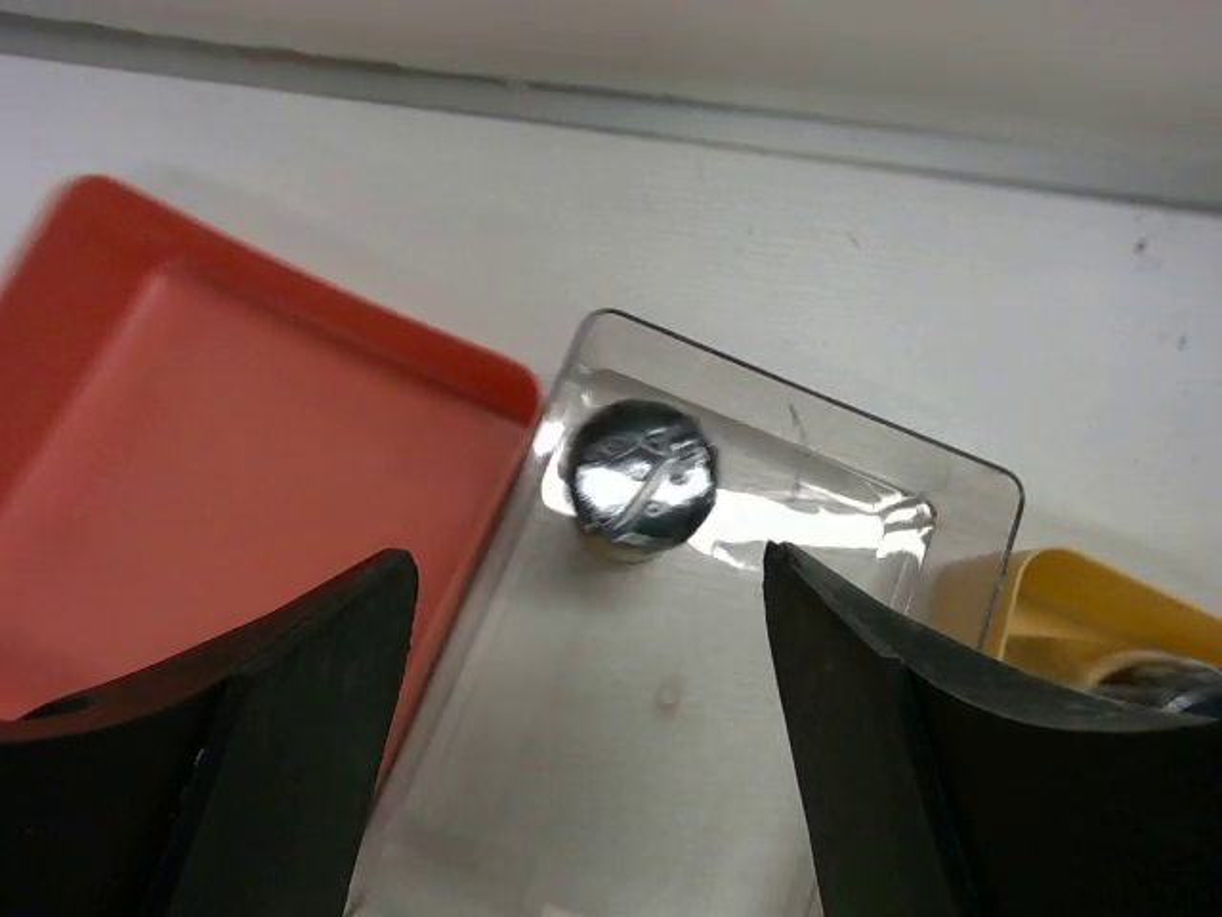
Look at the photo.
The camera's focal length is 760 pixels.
1. What's the grasp width for the shiny dark-lidded jar, in centimeters? Digits only.
3.8
2. So how far away from us is the shiny dark-lidded jar in this picture, in centimeters? Digits only.
18.8
